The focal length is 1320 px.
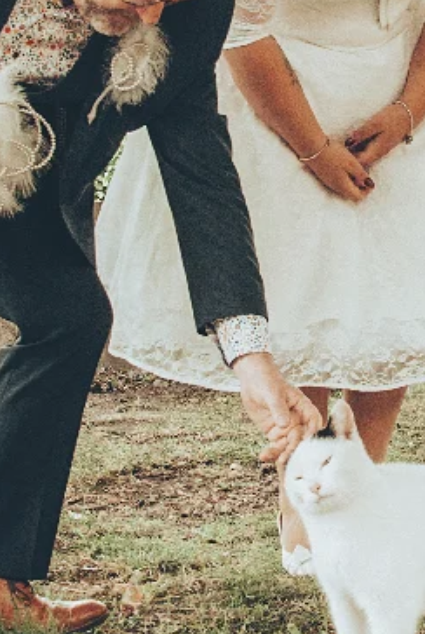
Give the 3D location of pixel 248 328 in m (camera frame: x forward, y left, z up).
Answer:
(2.29, -0.06, -0.02)

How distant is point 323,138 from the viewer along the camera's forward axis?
2.60 metres

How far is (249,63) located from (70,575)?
1.15 metres

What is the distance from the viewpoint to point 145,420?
3.97 metres

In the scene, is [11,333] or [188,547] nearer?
[188,547]

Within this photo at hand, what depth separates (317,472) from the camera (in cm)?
215

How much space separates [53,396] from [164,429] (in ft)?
4.74

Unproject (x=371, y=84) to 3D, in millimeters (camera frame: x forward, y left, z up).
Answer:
(2652, -321, 468)

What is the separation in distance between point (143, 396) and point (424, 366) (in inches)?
67.2

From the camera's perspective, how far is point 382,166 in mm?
2678

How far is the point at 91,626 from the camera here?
8.48 ft

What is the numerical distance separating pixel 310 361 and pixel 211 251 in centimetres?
41

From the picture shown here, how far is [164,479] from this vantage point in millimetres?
3462

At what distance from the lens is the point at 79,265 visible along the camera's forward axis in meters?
2.41

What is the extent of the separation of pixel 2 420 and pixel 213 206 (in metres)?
0.56

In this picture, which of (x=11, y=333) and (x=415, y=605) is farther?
(x=11, y=333)

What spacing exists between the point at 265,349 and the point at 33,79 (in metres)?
0.61

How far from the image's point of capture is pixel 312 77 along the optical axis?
2.62 m

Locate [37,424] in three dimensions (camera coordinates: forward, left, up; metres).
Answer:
(2.46, 0.32, -0.20)

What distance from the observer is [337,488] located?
7.04 ft

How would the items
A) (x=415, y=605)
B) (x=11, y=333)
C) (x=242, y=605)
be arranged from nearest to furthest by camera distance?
1. (x=415, y=605)
2. (x=242, y=605)
3. (x=11, y=333)

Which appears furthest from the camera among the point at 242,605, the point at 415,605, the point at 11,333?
the point at 11,333
